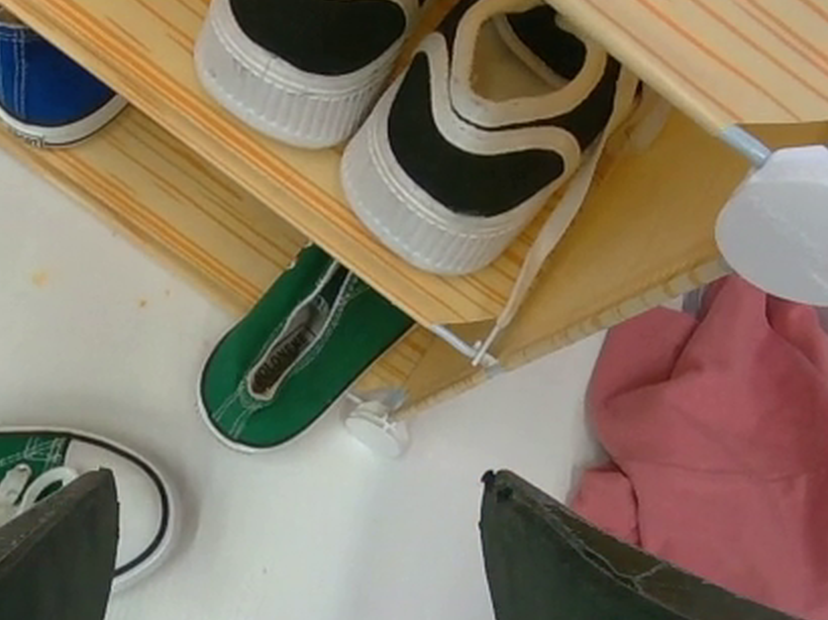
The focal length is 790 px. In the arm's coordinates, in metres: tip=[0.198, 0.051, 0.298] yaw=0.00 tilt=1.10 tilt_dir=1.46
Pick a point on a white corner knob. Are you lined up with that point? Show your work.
White corner knob: at (820, 227)
Where the gripper would land if lowered straight down: (187, 526)
Gap right in the image ≈ 0.097 m
Gap up in the image ≈ 0.048 m
Image right, in the arm's axes = (cos(yaw), sin(yaw)) = (cos(0.00), sin(0.00)) = (1.000, 0.000)
Image up, in the arm's axes = (-sin(yaw), cos(yaw)) = (0.000, 1.000)
Move = gap right × image right + gap up × image up = 0.097 × (1.000, 0.000) + 0.048 × (0.000, 1.000) = (0.097, 0.048) m
New position = tip + move = (0.198, 0.051) + (0.097, 0.048) = (0.295, 0.099) m
Distance to move = √(0.097² + 0.048²) = 0.108 m
Lined up (within 0.02 m)? 0.108 ≥ 0.02, so no
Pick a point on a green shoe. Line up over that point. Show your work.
Green shoe: at (314, 334)
Where the gripper would land if lowered straight down: (187, 526)
Gap right in the image ≈ 0.056 m
Gap up in the image ≈ 0.094 m
Image right, in the arm's axes = (cos(yaw), sin(yaw)) = (cos(0.00), sin(0.00)) = (1.000, 0.000)
Image up, in the arm's axes = (-sin(yaw), cos(yaw)) = (0.000, 1.000)
Move = gap right × image right + gap up × image up = 0.056 × (1.000, 0.000) + 0.094 × (0.000, 1.000) = (0.056, 0.094) m
New position = tip + move = (0.198, 0.051) + (0.056, 0.094) = (0.254, 0.145) m
Distance to move = √(0.056² + 0.094²) = 0.109 m
Lined up before moving (within 0.02 m)? 0.109 ≥ 0.02, so no
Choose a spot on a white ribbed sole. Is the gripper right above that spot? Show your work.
White ribbed sole: at (299, 108)
Where the gripper would land if lowered straight down: (187, 526)
Gap right in the image ≈ 0.022 m
Gap up in the image ≈ 0.140 m
Image right, in the arm's axes = (cos(yaw), sin(yaw)) = (cos(0.00), sin(0.00)) = (1.000, 0.000)
Image up, in the arm's axes = (-sin(yaw), cos(yaw)) = (0.000, 1.000)
Move = gap right × image right + gap up × image up = 0.022 × (1.000, 0.000) + 0.140 × (0.000, 1.000) = (0.022, 0.140) m
New position = tip + move = (0.198, 0.051) + (0.022, 0.140) = (0.220, 0.191) m
Distance to move = √(0.022² + 0.140²) = 0.142 m
Lined up (within 0.02 m)? 0.142 ≥ 0.02, so no
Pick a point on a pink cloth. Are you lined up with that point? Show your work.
Pink cloth: at (744, 475)
Where the gripper would land if lowered straight down: (187, 526)
Gap right in the image ≈ 0.322 m
Gap up in the image ≈ 0.029 m
Image right, in the arm's axes = (cos(yaw), sin(yaw)) = (cos(0.00), sin(0.00)) = (1.000, 0.000)
Image up, in the arm's axes = (-sin(yaw), cos(yaw)) = (0.000, 1.000)
Move = gap right × image right + gap up × image up = 0.322 × (1.000, 0.000) + 0.029 × (0.000, 1.000) = (0.322, 0.029) m
New position = tip + move = (0.198, 0.051) + (0.322, 0.029) = (0.520, 0.080) m
Distance to move = √(0.322² + 0.029²) = 0.323 m
Lined up (within 0.02 m)? 0.323 ≥ 0.02, so no
